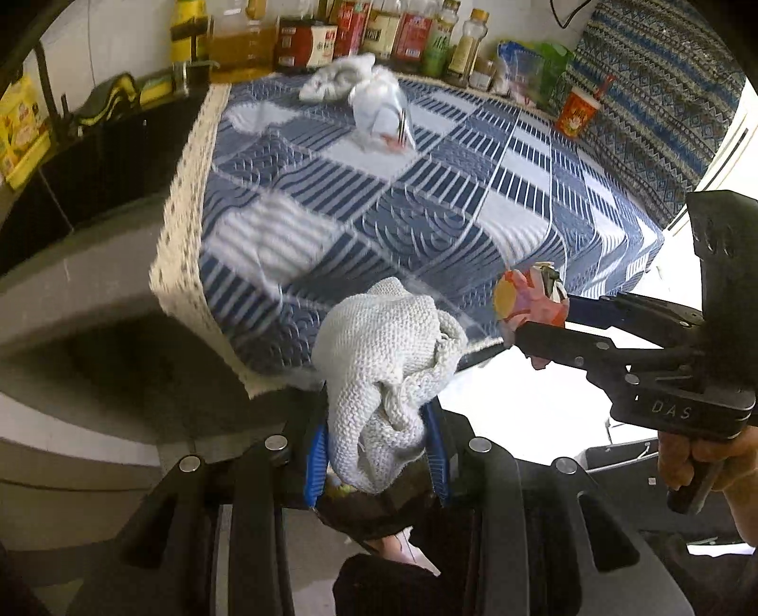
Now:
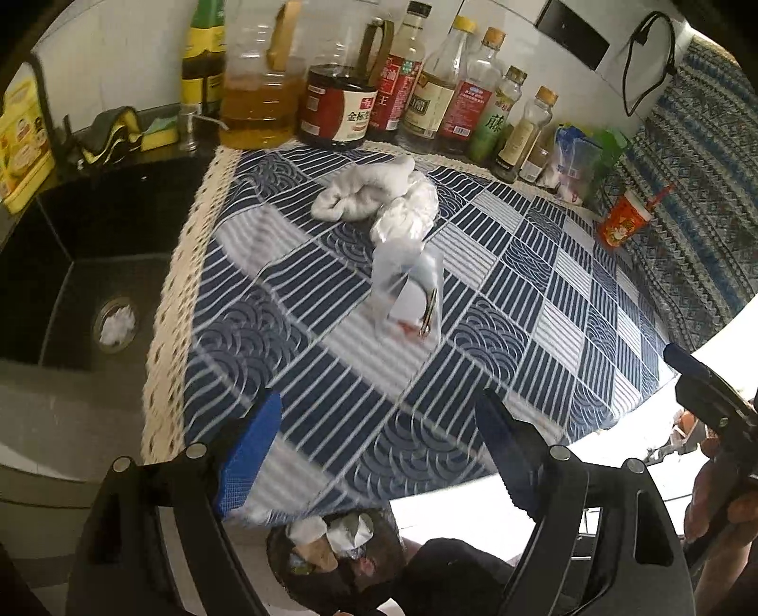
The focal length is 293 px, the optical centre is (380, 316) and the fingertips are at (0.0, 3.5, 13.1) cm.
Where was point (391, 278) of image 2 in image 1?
[370, 120]
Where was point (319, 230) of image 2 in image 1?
[307, 108]
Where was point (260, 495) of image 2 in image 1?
[274, 244]
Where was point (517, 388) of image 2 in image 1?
[495, 187]
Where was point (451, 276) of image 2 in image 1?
[418, 128]
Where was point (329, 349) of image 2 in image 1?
[327, 158]
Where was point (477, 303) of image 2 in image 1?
[444, 141]
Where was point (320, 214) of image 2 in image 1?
[306, 97]
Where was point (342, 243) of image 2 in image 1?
[326, 114]
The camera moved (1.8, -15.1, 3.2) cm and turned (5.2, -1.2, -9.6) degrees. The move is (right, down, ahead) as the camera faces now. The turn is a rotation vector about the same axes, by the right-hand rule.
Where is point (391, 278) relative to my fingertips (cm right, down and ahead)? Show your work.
Match in image 1: (370, 120)
Lens distortion: too large to triangulate
Depth ≈ 22.1 cm
Right of the camera = (x - centre x) × depth / focal length = (391 - 380) × 22.1 / 293 = 0.8 cm
Down from the camera = (y - centre y) × depth / focal length = (278 - 316) × 22.1 / 293 = -2.9 cm
Offset = (right, down, depth) - fingertips = (0.8, -2.9, 22.1) - (0.0, 3.5, 13.1) = (0.8, -6.4, 9.0) cm
Between the fingers? no
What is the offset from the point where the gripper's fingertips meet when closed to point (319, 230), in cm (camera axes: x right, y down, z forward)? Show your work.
Match in image 1: (307, 108)
Lens distortion: too large to triangulate
Depth ≈ 27.2 cm
Right of the camera ≈ -5.9 cm
Down from the camera ≈ -8.4 cm
Offset = (right, down, depth) - fingertips = (-5.9, -8.4, 27.2) - (0.0, 3.5, 13.1) = (-5.9, -11.9, 14.1) cm
Between the fingers? no
